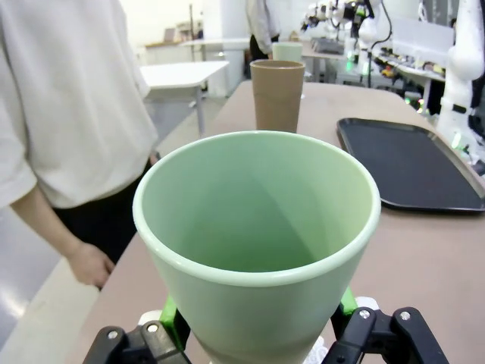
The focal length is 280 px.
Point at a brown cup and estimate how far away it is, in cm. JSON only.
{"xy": [276, 79], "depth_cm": 38.5}
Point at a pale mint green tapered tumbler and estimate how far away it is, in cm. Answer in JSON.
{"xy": [256, 221], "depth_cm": 13.5}
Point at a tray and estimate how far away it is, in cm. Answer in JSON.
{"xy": [420, 174], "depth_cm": 42.5}
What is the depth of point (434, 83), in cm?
192.4
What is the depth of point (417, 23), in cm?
165.7
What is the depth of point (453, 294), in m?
0.23
